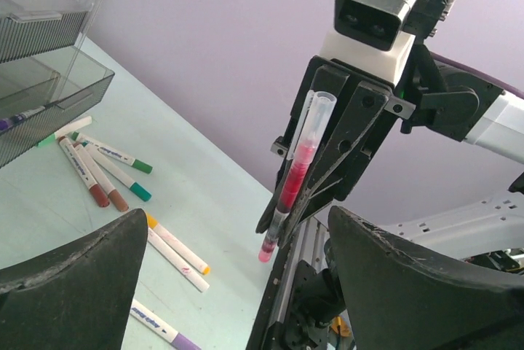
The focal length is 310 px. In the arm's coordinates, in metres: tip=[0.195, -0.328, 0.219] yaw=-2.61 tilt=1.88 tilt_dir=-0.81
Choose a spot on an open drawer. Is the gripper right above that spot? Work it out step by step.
Open drawer: pixel (10, 95)
Spot straight below the gripper: below the image
Gap right in the image ≈ -0.207 m
Gap up in the image ≈ 0.222 m
Image right, in the arm's axes = (cos(yaw), sin(yaw)) = (cos(-2.61), sin(-2.61)) = (-0.862, -0.507)
Image up, in the arm's axes = (-sin(yaw), cos(yaw)) = (0.507, -0.862)
Move = gap right × image right + gap up × image up = -0.207 × (-0.862, -0.507) + 0.222 × (0.507, -0.862) = (0.291, -0.086) m
Goal = tip + move = (0.195, -0.328) + (0.291, -0.086) = (0.486, -0.414) m
Distance to move = √(0.291² + (-0.086)²) = 0.303 m
Lined up (within 0.02 m)? 0.303 ≥ 0.02, so no
